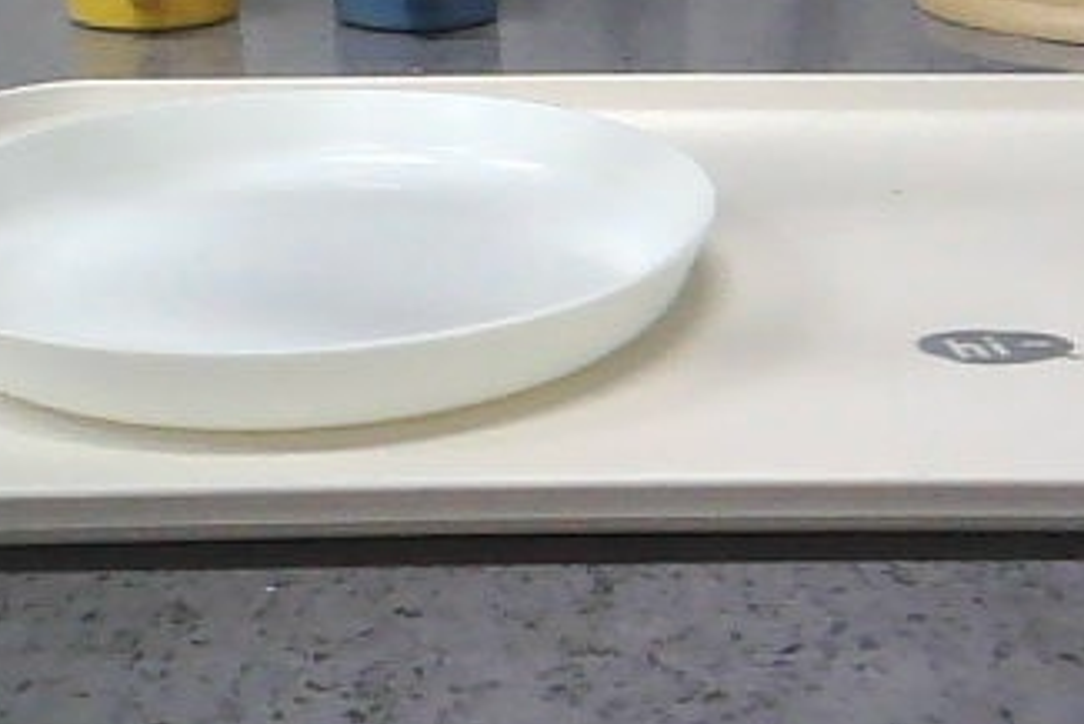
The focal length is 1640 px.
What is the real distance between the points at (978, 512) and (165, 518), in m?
0.129
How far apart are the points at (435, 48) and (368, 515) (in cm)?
40.7
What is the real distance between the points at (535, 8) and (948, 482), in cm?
56.0
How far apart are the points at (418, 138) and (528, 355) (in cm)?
16.2
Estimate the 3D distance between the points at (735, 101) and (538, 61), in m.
0.302
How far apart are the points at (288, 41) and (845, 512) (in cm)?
58.4
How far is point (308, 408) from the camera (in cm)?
29.4
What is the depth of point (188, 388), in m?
0.288
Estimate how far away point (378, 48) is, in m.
0.637
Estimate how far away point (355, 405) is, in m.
0.295
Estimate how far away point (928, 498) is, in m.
0.260
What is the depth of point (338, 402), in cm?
29.4
